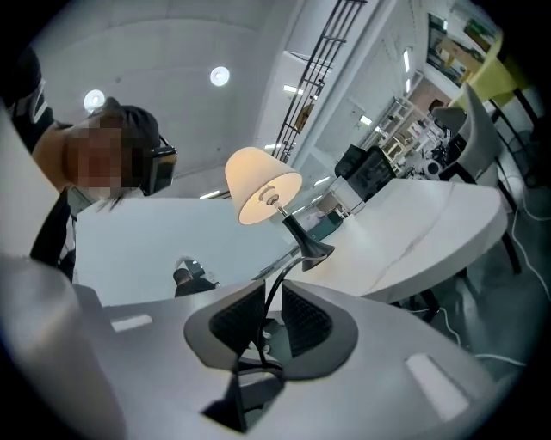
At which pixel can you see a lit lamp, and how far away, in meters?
(263, 197), 0.36 metres
